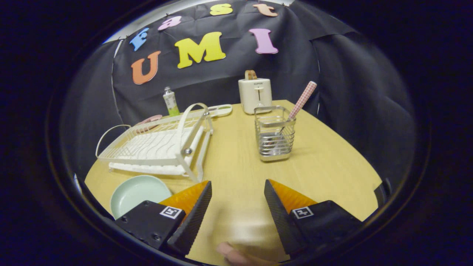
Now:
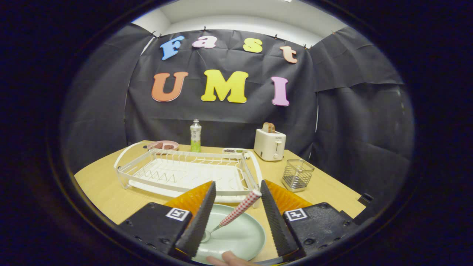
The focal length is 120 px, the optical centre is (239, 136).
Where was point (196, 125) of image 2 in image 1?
[167, 93]
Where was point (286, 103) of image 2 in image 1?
[275, 51]
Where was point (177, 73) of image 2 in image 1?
[150, 55]
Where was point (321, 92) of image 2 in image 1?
[315, 39]
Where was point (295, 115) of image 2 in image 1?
[291, 63]
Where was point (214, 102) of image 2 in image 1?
[192, 66]
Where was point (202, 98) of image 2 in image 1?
[179, 66]
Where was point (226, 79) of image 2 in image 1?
[198, 43]
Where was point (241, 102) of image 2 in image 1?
[220, 58]
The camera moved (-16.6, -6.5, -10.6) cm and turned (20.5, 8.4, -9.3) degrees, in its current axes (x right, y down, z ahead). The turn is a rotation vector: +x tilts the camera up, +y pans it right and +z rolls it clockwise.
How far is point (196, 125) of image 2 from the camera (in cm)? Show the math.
In image 1: (167, 93)
Lens distortion: too large to triangulate
Depth by eye ≈ 58.8 cm
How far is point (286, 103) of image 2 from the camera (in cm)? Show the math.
In image 1: (275, 51)
Lens distortion: too large to triangulate
Depth by eye ≈ 91.5 cm
